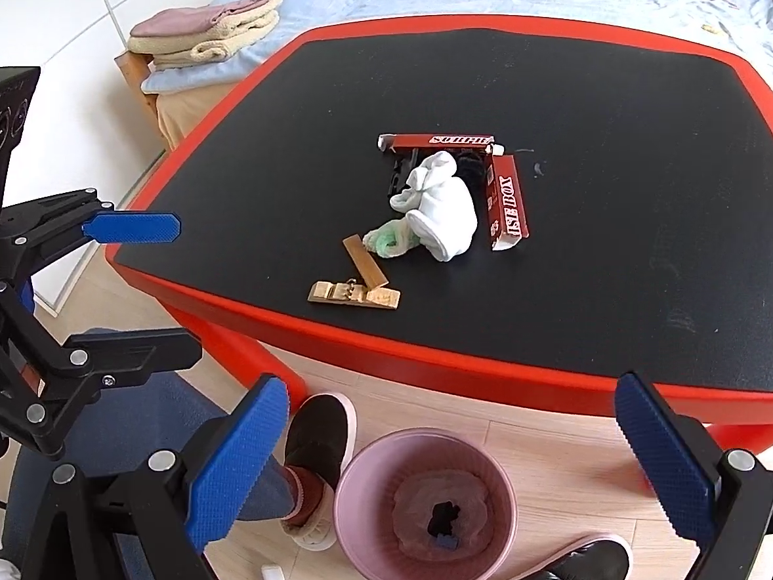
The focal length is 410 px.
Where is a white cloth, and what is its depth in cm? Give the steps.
Location: (436, 201)
Endpoints: (412, 170), (470, 240)
Span in pixels = sqrt((470 - 412)^2 + (240 - 170)^2) = 91 px
True span ≈ 5.6 cm
Distance from the camera = focal length * true span / span in pixels = 410 * 5.6 / 91 = 25.2 cm
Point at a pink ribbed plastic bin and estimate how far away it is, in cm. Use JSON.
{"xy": [377, 471], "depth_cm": 47.5}
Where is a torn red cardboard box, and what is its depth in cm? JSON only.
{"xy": [508, 228], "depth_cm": 24.6}
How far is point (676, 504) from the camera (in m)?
0.067
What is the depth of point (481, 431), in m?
0.628
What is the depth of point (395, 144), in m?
0.313
